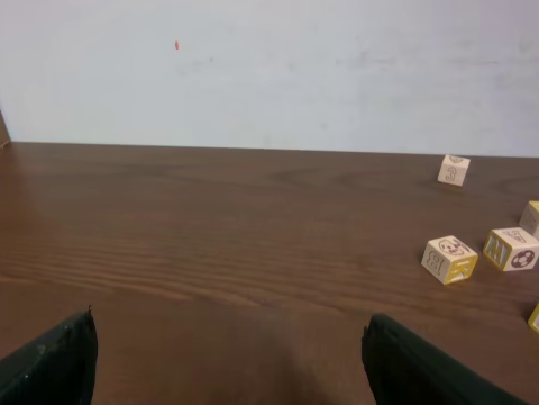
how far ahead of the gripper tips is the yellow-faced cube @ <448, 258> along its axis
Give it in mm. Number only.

195

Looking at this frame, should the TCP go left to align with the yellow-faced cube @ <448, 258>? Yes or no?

No

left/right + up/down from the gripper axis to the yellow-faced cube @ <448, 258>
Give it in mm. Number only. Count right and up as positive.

(193, -112)

